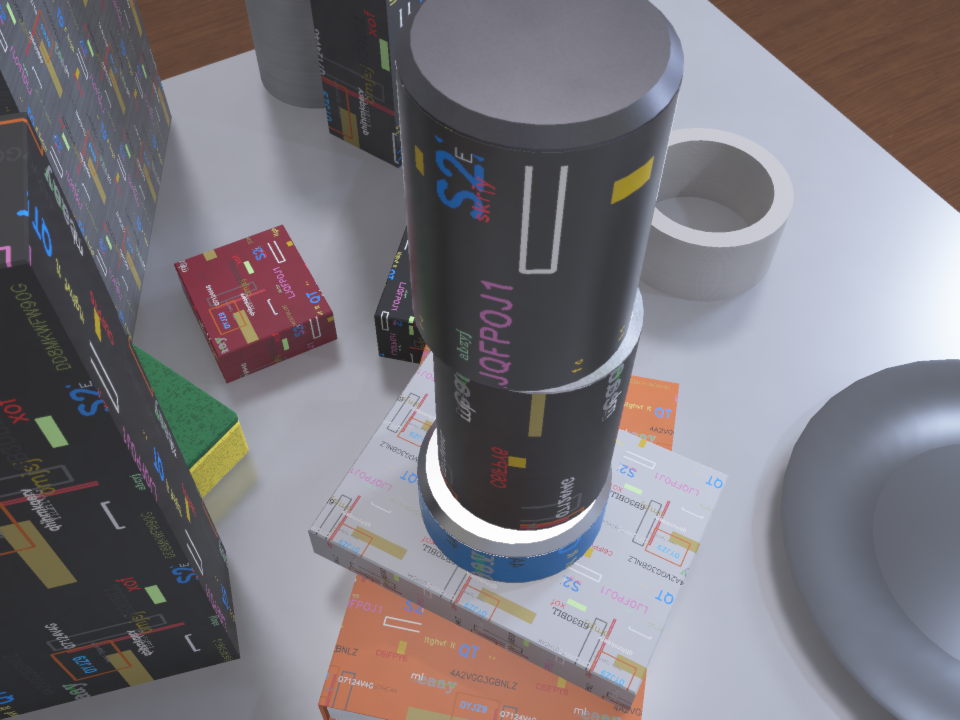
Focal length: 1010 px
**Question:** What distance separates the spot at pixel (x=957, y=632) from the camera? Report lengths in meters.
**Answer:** 0.478

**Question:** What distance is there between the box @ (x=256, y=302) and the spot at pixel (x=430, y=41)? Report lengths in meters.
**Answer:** 0.332

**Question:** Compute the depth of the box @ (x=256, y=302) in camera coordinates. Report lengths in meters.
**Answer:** 0.562

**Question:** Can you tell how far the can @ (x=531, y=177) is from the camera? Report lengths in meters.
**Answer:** 0.244

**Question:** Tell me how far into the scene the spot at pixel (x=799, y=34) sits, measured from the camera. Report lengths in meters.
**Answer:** 1.788

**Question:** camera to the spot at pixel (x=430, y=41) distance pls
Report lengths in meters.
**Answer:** 0.254

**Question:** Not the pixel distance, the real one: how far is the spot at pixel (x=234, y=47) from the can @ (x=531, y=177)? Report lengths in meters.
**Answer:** 1.647

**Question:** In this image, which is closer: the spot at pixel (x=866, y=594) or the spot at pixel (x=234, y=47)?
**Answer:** spot at pixel (x=866, y=594)

